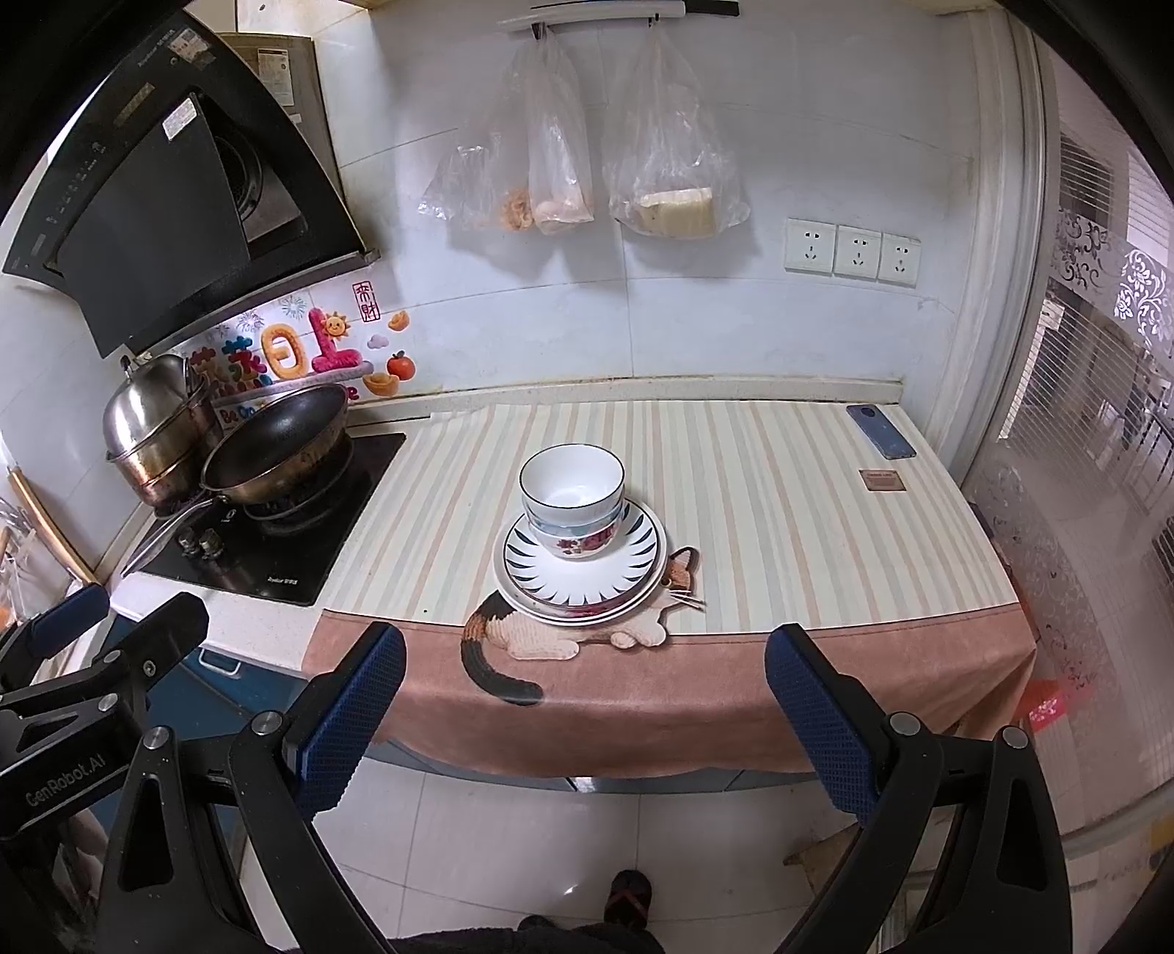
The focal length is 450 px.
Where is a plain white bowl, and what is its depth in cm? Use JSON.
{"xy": [572, 485], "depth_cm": 53.9}
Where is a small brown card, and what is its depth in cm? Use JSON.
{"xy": [874, 478], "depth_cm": 62.1}
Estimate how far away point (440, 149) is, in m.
0.533
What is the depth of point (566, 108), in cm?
44.3
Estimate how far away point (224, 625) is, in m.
0.530
